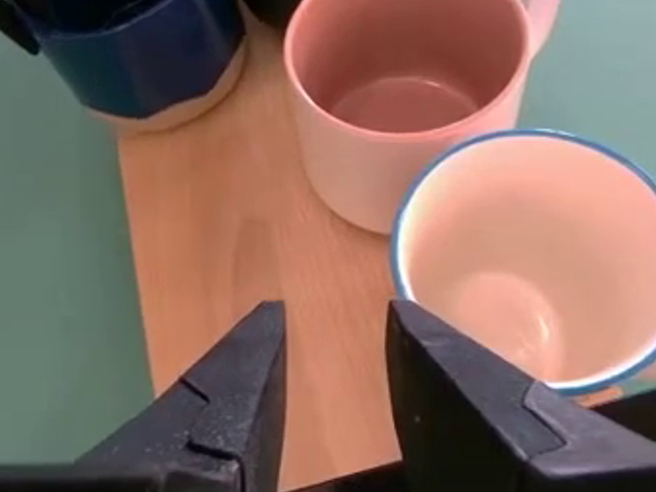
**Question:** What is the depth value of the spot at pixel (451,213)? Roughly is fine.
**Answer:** around 22 cm

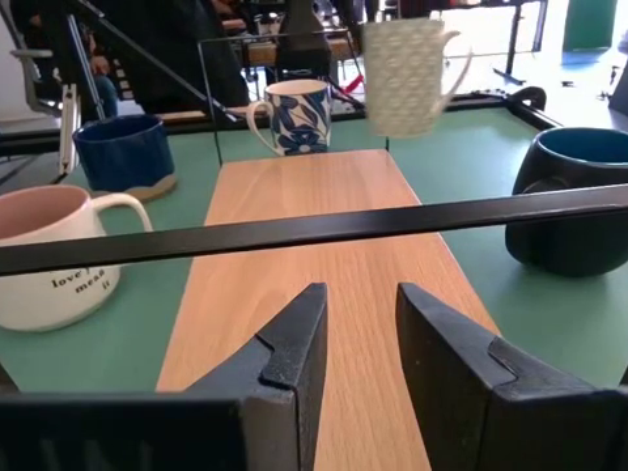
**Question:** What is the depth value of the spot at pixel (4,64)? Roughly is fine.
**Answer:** around 329 cm

